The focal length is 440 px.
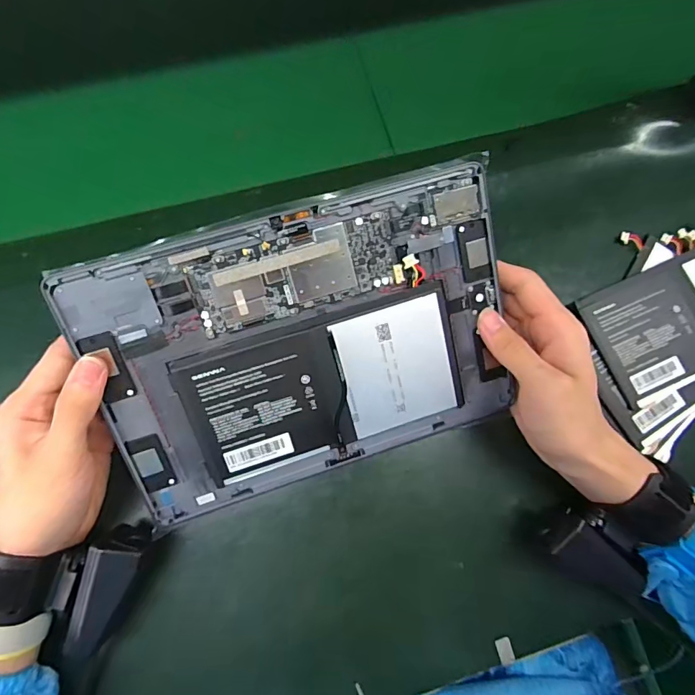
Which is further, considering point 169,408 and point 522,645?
point 522,645

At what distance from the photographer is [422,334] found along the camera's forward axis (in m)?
0.28

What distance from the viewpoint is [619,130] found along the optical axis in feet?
1.25

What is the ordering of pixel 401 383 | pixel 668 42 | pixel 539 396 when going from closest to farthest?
pixel 539 396, pixel 401 383, pixel 668 42

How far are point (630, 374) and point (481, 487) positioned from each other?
0.14 m

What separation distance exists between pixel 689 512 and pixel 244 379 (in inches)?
11.01

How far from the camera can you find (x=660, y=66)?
1.350ft

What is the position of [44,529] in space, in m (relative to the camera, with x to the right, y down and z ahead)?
(-0.165, 0.099, 0.239)

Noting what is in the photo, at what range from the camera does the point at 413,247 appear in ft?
0.88

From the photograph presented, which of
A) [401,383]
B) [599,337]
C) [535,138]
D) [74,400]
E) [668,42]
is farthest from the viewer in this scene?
[668,42]

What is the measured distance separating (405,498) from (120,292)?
232mm

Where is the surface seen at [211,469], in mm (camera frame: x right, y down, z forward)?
(-87, 78, 280)

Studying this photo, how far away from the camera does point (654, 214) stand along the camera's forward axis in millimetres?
365

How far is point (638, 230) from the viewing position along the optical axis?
367mm

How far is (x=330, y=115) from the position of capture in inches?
15.69

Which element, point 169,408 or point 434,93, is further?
point 434,93

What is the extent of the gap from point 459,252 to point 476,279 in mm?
22

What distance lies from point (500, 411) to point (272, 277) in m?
0.18

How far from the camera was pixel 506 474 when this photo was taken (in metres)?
0.34

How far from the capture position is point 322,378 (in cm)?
27.8

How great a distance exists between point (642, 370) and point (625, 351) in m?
0.02

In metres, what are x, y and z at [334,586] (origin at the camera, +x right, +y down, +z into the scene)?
(-0.009, 0.167, 0.306)

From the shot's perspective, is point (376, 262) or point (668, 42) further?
point (668, 42)
